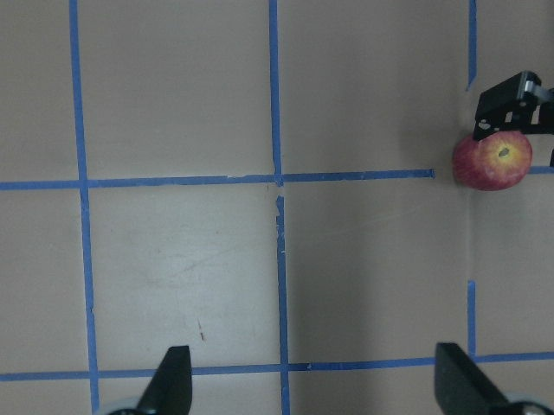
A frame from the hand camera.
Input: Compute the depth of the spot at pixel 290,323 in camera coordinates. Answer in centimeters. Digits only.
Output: 50.6
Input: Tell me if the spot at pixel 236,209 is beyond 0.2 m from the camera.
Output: Yes
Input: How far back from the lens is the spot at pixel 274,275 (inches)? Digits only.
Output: 19.8
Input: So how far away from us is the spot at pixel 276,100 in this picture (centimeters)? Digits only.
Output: 49.0
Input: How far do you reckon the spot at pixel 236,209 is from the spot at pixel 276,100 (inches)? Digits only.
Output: 5.6
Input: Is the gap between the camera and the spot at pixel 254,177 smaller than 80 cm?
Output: Yes
